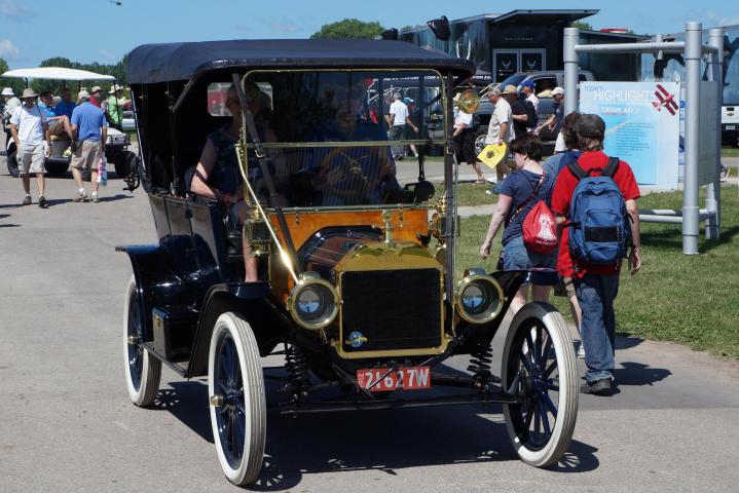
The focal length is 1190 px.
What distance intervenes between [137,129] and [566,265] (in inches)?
121

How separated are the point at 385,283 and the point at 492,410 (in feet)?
6.17

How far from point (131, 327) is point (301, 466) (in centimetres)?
209

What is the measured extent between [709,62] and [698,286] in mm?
3860

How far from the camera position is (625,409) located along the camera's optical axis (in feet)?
24.0

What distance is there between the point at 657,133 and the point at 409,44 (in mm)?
6514

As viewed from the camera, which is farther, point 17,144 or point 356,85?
point 17,144

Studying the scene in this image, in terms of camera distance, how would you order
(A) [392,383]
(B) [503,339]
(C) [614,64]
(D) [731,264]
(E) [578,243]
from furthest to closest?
(C) [614,64] → (D) [731,264] → (B) [503,339] → (E) [578,243] → (A) [392,383]

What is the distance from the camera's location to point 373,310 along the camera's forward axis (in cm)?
573

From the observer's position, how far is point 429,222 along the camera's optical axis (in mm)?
6520

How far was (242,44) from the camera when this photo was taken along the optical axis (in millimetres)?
6578

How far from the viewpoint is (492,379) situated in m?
6.18

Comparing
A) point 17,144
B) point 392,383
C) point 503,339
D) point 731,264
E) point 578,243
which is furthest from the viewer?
point 17,144

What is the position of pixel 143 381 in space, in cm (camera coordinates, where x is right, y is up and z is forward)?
(-139, -83, 730)

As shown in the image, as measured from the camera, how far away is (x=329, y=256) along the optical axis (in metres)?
6.01

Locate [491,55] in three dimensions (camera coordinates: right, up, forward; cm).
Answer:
(323, 503, 3144)

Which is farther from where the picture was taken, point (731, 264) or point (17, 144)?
point (17, 144)

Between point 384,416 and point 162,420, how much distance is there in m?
1.33

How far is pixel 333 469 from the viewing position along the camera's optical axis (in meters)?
6.01

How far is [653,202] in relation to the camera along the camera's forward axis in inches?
694

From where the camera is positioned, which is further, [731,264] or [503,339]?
[731,264]

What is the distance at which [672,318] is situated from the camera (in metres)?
9.91

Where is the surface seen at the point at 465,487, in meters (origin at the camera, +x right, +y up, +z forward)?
(0.45, -1.15, 5.66)
